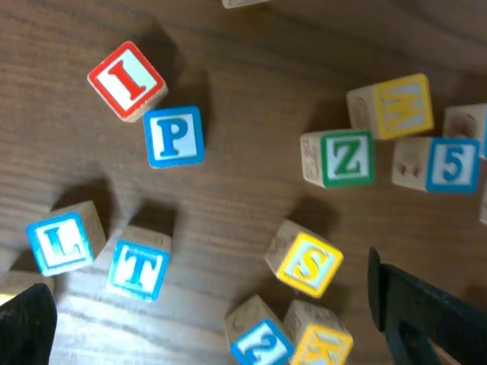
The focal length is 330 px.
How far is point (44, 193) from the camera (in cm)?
20.4
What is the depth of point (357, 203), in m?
0.218
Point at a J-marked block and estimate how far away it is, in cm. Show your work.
Position in the image: (67, 238)
Endpoints: (32, 251), (101, 227)
Size in pixels = √((101 − 32)² + (251 − 227)²) = 73 px
Actual size ≈ 3.9 cm
Distance from the camera = focal length × actual size ÷ size in pixels = 330 × 3.9 ÷ 73 = 17.6 cm
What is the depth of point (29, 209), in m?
0.204
